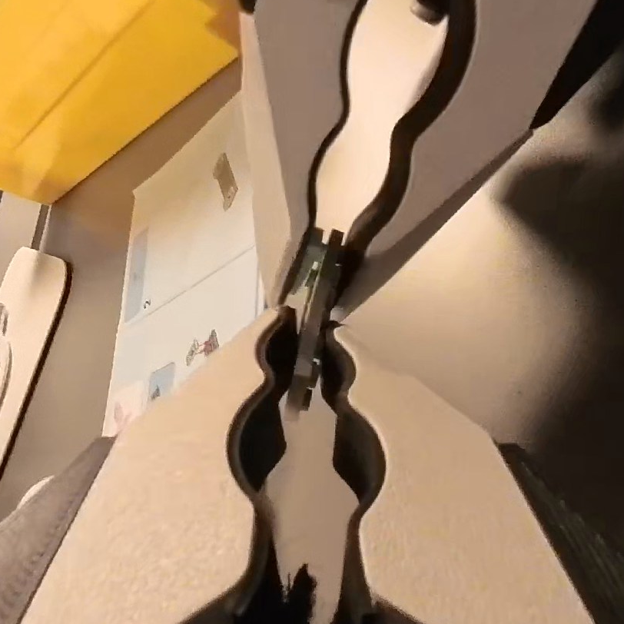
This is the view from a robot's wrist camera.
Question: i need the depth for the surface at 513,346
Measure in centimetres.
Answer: 15.8 centimetres

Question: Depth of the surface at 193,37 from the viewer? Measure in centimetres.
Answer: 32.4 centimetres

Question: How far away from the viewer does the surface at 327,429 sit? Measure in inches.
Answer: 7.8 inches

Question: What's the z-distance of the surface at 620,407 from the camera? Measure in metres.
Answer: 0.133 metres

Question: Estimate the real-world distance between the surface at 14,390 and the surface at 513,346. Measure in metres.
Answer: 0.378 metres

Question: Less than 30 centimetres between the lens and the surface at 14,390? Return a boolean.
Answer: False

